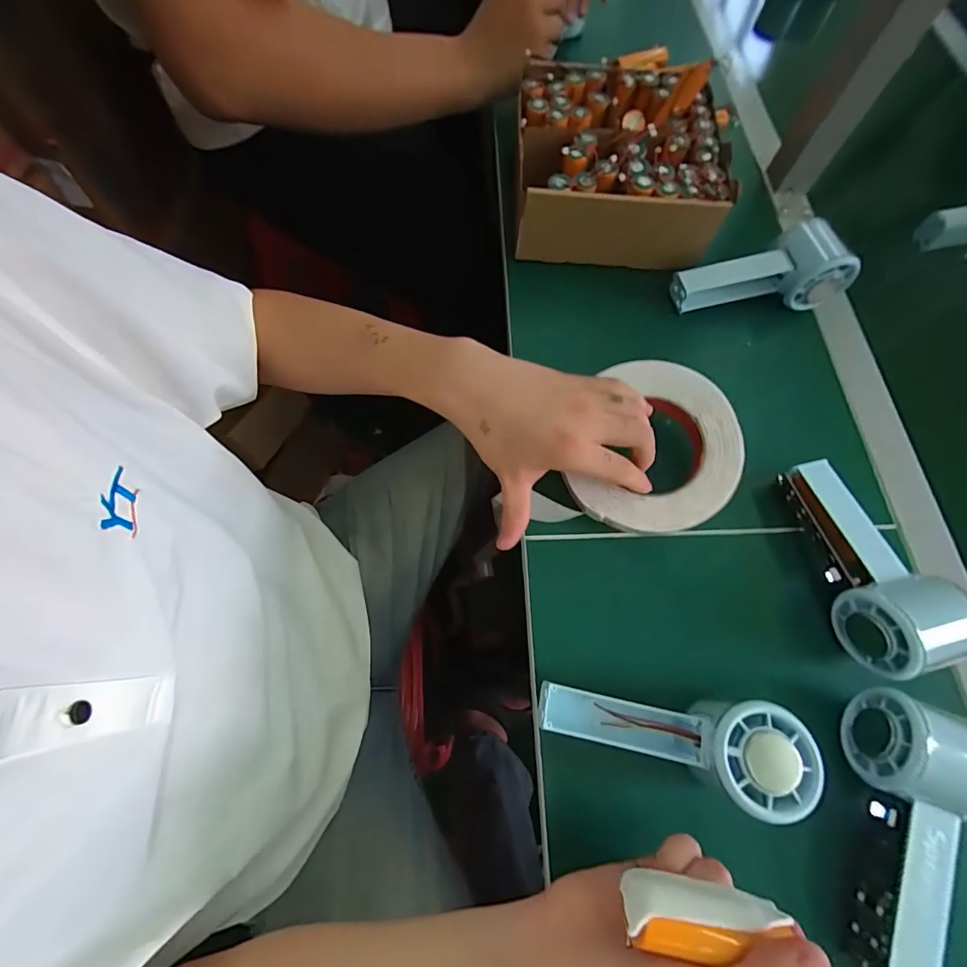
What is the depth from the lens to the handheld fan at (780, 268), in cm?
41.3
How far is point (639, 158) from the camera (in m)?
0.40
